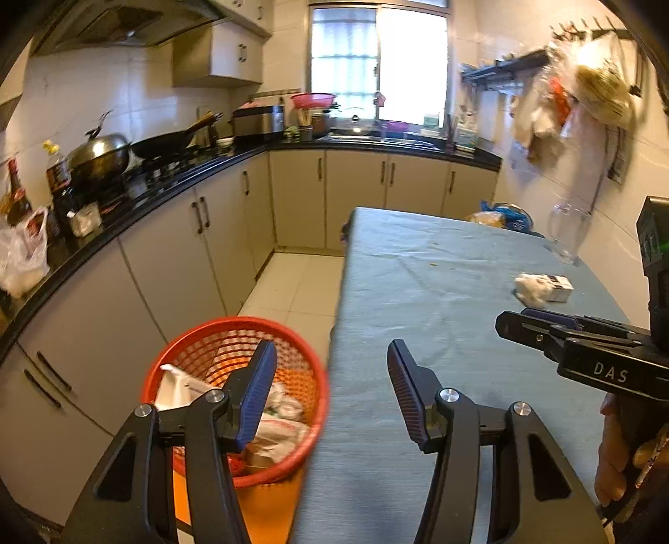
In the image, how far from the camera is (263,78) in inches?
59.92

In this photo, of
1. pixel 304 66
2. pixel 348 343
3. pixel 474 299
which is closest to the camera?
pixel 348 343

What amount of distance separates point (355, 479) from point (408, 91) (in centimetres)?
218.9

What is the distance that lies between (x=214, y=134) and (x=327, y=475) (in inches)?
68.55

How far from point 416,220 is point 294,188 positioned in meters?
1.122

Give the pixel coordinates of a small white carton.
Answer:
(558, 288)

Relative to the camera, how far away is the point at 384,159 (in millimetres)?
1350

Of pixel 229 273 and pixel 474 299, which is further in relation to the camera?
pixel 229 273

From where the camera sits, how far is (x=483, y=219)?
3.026ft

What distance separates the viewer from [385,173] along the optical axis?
1.395m

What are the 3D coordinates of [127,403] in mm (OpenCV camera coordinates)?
(-599, 363, 504)

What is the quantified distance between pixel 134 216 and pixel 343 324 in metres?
0.640

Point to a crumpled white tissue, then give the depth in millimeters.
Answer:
(531, 287), 327 millimeters

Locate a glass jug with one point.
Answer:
(566, 234)

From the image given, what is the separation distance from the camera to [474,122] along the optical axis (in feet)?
4.653

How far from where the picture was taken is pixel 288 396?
32.4cm

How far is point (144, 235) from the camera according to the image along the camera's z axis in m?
0.591

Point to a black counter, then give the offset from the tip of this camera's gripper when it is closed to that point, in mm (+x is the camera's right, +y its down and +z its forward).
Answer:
(167, 184), offset (-554, -350, 557)

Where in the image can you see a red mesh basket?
(196, 347)

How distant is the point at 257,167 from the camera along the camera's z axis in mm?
1293

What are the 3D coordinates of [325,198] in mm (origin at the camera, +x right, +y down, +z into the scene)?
(-48, -494, 1543)

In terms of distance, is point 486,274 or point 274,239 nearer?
point 486,274
